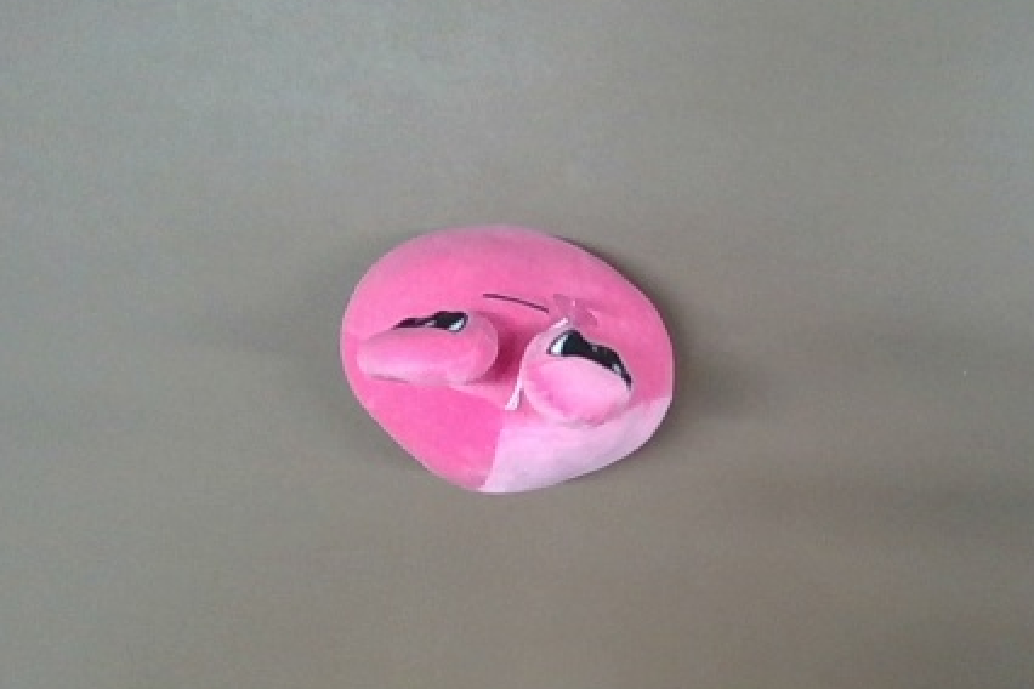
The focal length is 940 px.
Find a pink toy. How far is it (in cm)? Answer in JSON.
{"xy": [501, 372], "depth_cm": 45.1}
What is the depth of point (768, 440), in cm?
60.6
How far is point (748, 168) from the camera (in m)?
0.56
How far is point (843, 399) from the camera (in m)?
0.60
